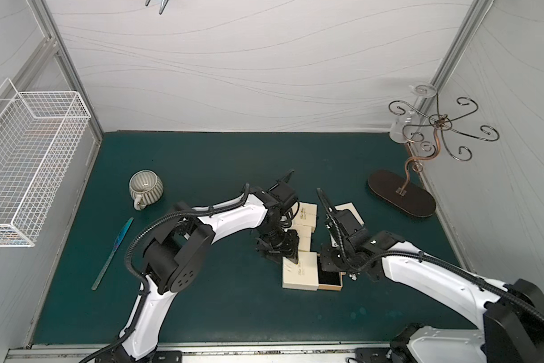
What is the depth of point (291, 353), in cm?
78.3
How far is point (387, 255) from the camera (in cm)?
59.4
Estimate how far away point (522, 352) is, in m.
0.416
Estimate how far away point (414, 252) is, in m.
0.578
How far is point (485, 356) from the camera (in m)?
0.461
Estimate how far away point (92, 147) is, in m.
1.225
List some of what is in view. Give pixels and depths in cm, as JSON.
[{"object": "metal jewelry tree stand", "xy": [429, 125], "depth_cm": 82.4}, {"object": "grey ribbed ceramic mug", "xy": [146, 185], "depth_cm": 107.4}]
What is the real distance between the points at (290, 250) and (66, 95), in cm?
65.3
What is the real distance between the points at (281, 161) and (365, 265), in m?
0.603
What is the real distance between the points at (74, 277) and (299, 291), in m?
0.608
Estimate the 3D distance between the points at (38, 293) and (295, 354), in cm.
67.4
